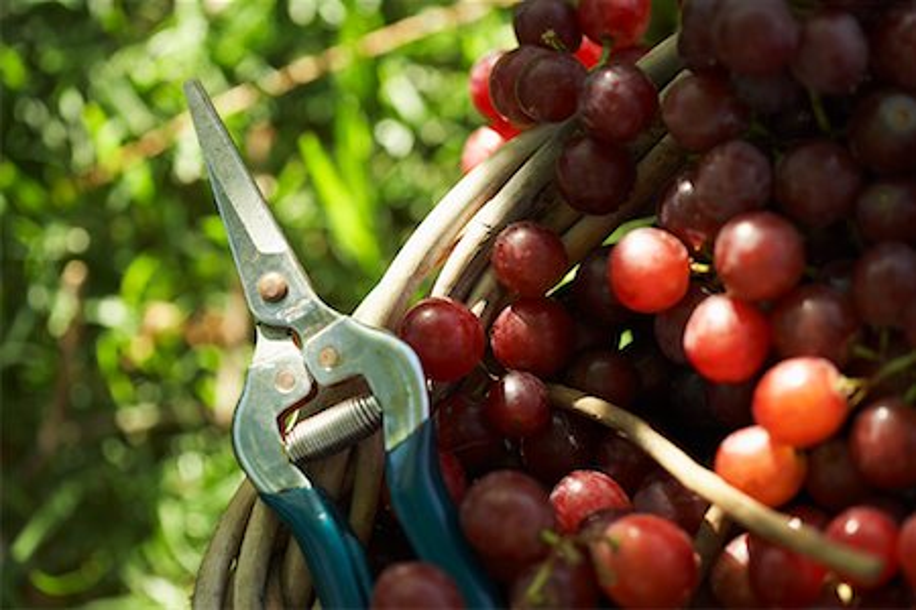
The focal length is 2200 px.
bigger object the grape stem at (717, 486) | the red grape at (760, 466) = The grape stem.
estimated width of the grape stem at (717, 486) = 0.5 cm.
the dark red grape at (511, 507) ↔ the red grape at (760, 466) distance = 5.3 cm.
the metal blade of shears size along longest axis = 6.0 cm.
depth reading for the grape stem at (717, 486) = 46.5 cm.
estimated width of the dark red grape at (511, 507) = 2.1 cm.
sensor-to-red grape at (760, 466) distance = 46.5 cm.
